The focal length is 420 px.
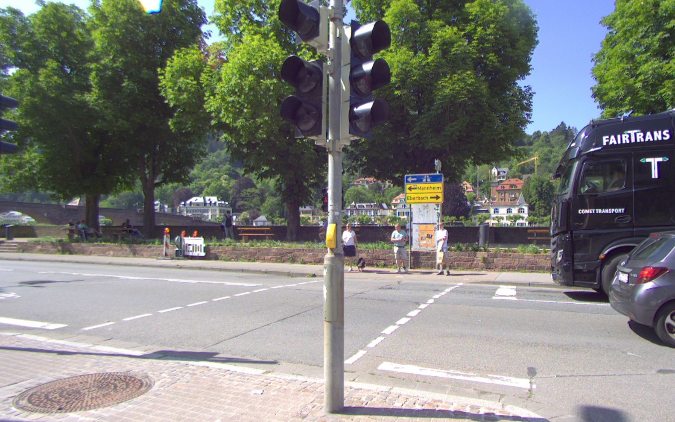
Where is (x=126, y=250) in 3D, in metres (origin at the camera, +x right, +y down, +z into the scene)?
(-11.04, 2.02, 22.60)

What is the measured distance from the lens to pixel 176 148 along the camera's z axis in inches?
1232

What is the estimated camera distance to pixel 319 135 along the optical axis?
3337 millimetres

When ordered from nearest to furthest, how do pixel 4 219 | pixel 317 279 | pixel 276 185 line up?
pixel 317 279 → pixel 276 185 → pixel 4 219

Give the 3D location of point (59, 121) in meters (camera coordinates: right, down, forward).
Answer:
(-17.04, -5.24, 26.94)

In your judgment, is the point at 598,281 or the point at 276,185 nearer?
the point at 598,281

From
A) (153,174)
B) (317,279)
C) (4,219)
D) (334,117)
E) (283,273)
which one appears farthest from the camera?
(4,219)

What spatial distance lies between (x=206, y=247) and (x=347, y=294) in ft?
42.9

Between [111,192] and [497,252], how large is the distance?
107 ft

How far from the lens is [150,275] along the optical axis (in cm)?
1292

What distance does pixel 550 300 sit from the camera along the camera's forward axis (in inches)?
321

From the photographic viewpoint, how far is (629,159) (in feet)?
28.4

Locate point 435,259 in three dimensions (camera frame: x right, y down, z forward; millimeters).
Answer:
(3438, 1643, 14525)

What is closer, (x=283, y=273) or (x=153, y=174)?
(x=283, y=273)

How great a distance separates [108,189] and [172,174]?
887 centimetres

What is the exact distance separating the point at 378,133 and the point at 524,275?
9222mm

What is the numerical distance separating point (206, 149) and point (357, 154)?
15983 millimetres

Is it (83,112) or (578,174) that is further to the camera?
(83,112)

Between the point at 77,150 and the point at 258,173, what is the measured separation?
540 inches

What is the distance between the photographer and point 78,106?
25.8 m

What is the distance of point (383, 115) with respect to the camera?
3.16 metres

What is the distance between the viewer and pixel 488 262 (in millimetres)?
15220

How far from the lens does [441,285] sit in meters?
10.8
